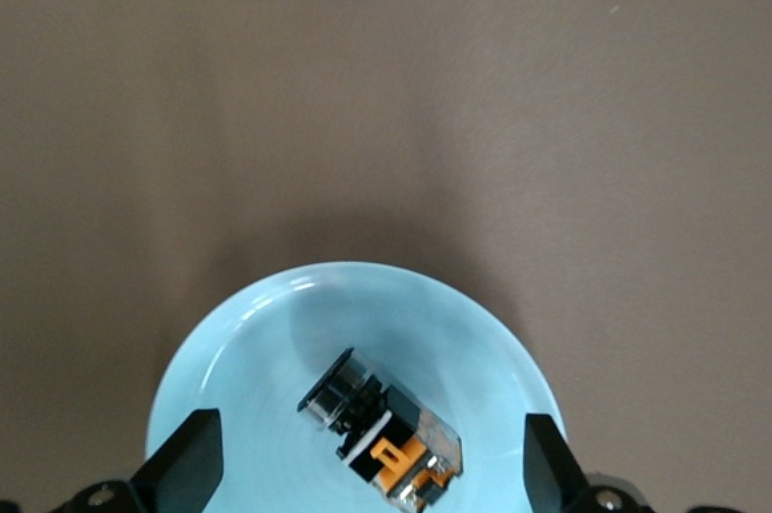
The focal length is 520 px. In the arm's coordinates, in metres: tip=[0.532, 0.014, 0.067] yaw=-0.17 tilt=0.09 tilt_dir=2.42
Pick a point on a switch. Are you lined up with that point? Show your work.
Switch: at (382, 436)
Where the gripper would land: (397, 360)
Gap right in the image ≈ -0.004 m
Gap up in the image ≈ -0.021 m
Image right, in the arm's axes = (cos(yaw), sin(yaw)) = (cos(-0.17), sin(-0.17)) = (0.986, -0.169)
Image up, in the arm's axes = (-sin(yaw), cos(yaw)) = (0.169, 0.986)
Move = gap right · image right + gap up · image up = -0.004 · (0.986, -0.169) + (-0.021) · (0.169, 0.986) = (-0.007, -0.020) m
New position = tip + move = (0.532, 0.014) + (-0.007, -0.020) = (0.525, -0.006) m
Length of the move = √((-0.007)² + (-0.020)²) = 0.021 m
Lined up (within 0.02 m)? 0.021 ≥ 0.02, so no
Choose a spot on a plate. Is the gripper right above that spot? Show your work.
Plate: at (237, 371)
Where the gripper would land: (397, 360)
Gap right in the image ≈ -0.074 m
Gap up in the image ≈ -0.006 m
Image right, in the arm's axes = (cos(yaw), sin(yaw)) = (cos(-0.17), sin(-0.17)) = (0.986, -0.169)
Image up, in the arm's axes = (-sin(yaw), cos(yaw)) = (0.169, 0.986)
Move = gap right · image right + gap up · image up = -0.074 · (0.986, -0.169) + (-0.006) · (0.169, 0.986) = (-0.074, 0.007) m
New position = tip + move = (0.532, 0.014) + (-0.074, 0.007) = (0.458, 0.021) m
Length of the move = √((-0.074)² + 0.007²) = 0.074 m
Lined up (within 0.02 m)? 0.074 ≥ 0.02, so no
